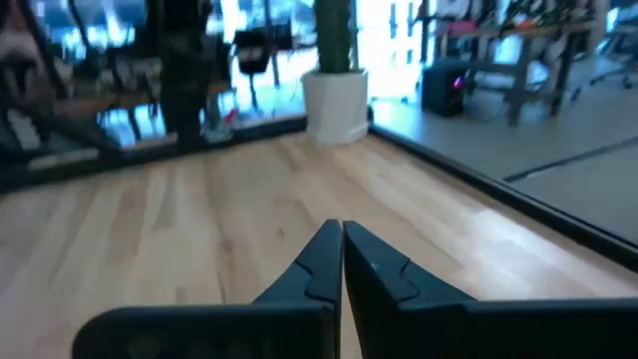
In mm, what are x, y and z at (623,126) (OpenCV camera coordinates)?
(2748, -489, 2881)

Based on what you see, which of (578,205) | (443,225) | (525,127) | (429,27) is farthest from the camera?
(429,27)

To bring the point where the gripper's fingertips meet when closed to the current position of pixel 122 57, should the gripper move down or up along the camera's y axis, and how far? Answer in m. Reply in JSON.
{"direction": "up", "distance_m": 0.164}

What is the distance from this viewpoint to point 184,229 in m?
0.43

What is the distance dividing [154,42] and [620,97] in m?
4.90

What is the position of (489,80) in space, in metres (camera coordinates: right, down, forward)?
(1.974, -1.150, 3.687)

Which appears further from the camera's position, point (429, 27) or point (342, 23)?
point (429, 27)

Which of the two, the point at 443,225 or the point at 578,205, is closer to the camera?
the point at 443,225

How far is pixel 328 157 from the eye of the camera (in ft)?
2.03

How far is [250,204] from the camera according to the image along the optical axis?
1.570ft

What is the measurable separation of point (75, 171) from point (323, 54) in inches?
21.02

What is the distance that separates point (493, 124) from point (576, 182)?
1.25 metres

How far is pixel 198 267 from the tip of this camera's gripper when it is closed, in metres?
0.30

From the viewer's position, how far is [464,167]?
493 mm

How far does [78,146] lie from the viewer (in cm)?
63.9

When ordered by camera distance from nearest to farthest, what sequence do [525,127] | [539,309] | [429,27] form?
[539,309] < [525,127] < [429,27]

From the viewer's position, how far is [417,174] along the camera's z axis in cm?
52.3

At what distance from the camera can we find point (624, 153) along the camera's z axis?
2.44 metres

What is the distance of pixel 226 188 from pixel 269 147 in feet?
0.61

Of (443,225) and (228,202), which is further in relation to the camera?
(228,202)

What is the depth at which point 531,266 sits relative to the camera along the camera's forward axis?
32.3 cm

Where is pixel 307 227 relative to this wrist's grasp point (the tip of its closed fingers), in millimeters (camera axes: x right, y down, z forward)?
(-24, 42, 307)

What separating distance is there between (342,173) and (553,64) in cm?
371.3

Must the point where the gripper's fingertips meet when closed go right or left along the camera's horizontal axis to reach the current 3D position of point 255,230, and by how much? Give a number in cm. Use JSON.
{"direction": "left", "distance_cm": 9.1}

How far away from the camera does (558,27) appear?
293.4 cm

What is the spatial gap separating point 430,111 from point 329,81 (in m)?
3.32

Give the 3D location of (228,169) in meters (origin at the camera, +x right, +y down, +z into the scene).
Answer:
(-0.166, -0.021, 0.603)
